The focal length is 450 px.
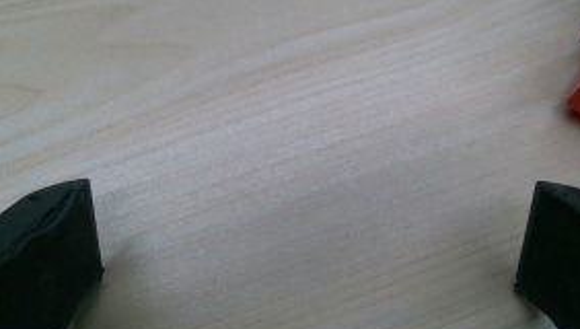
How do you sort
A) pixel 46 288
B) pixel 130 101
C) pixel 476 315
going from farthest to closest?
pixel 130 101 → pixel 476 315 → pixel 46 288

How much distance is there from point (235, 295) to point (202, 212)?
0.02 meters

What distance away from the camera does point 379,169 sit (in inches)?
4.38

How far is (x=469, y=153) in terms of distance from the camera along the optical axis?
0.376ft

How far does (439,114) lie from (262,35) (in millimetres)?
54

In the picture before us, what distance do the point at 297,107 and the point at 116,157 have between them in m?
0.05

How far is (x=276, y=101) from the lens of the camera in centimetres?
12.0

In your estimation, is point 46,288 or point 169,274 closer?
point 46,288

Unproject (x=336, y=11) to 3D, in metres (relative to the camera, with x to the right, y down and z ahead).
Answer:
(0.014, -0.046, 0.135)

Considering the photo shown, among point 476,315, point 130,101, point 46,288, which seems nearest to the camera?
point 46,288

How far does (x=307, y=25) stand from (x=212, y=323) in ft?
0.29

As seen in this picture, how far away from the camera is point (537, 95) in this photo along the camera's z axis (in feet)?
0.40

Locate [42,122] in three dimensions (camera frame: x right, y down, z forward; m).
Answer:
(-0.066, -0.011, 0.114)

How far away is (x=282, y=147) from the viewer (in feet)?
0.37

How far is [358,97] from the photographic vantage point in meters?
0.12

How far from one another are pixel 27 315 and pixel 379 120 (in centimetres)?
9.0

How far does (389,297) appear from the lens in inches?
3.83

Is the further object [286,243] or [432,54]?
[432,54]

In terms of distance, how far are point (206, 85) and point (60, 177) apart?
0.04 meters

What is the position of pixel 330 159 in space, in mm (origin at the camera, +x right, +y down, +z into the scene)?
(10, -1, 112)

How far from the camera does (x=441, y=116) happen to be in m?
0.12

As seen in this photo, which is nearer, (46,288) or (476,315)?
(46,288)

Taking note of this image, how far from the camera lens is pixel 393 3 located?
13.8 centimetres
